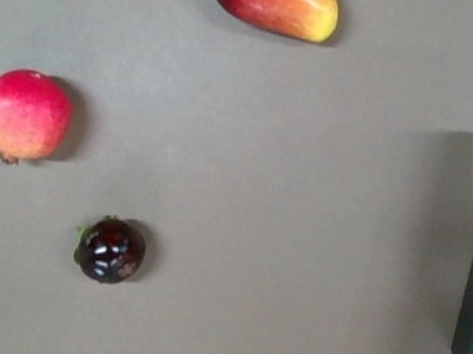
Does a tool sliding straight from the small dark fruit at [109, 254] to the pink-red fruit at [27, 111] move toward the image's right edge? Answer: No
Once the image is turned upside down by a half-turn rotation, is the pink-red fruit at [27, 111] on the left or right of the small dark fruit at [109, 254]? Answer: Right
